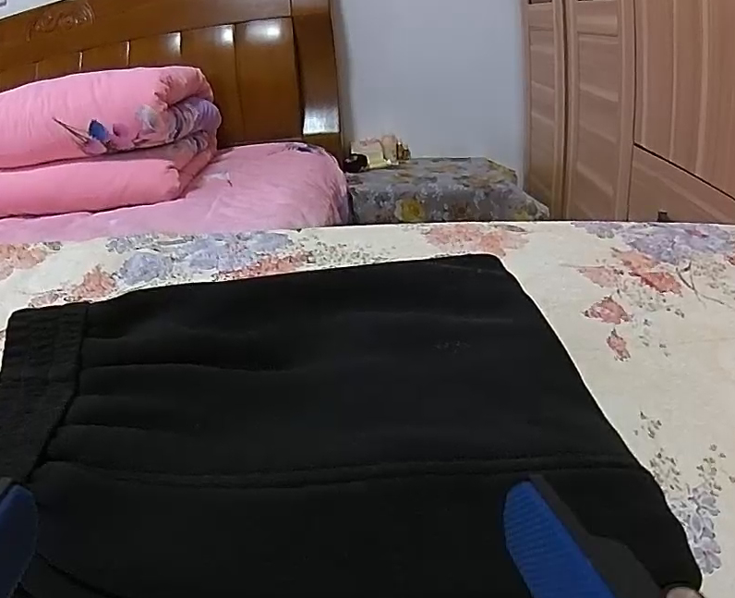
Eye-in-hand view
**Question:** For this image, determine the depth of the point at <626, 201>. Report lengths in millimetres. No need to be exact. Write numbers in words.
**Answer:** One thousand one hundred sixteen millimetres.

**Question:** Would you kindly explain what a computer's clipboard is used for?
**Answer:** It temporarily holds copied or cut content so that it can be pasted elsewhere.

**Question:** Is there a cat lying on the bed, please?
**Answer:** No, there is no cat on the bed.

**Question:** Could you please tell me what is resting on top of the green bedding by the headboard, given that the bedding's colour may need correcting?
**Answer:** Pink

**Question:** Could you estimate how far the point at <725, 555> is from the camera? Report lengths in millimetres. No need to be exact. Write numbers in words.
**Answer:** Two hundred eighteen millimetres.

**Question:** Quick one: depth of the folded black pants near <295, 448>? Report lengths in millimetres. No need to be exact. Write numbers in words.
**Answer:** Two hundred thirteen millimetres.

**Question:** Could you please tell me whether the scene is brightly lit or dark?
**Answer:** Bright

